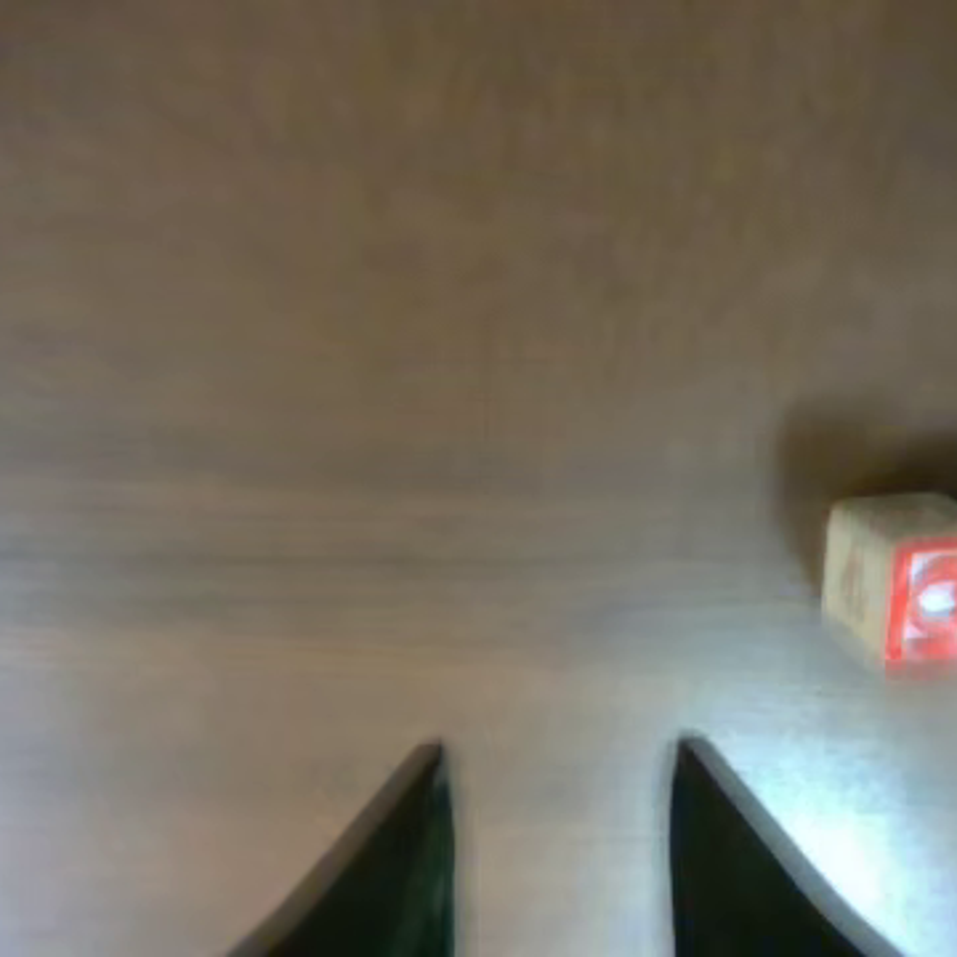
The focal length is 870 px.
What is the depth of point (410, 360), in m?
0.20
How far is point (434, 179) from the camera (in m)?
0.19
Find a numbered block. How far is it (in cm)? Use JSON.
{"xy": [918, 588], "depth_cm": 19.6}
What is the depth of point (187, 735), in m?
0.21
